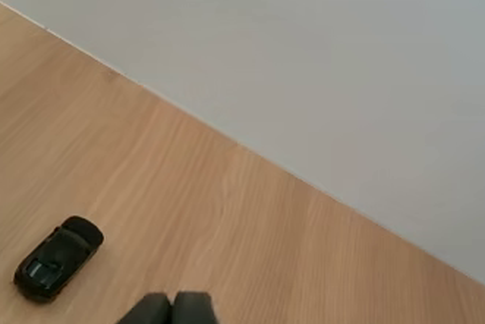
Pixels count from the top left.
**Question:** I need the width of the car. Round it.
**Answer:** about 3 cm

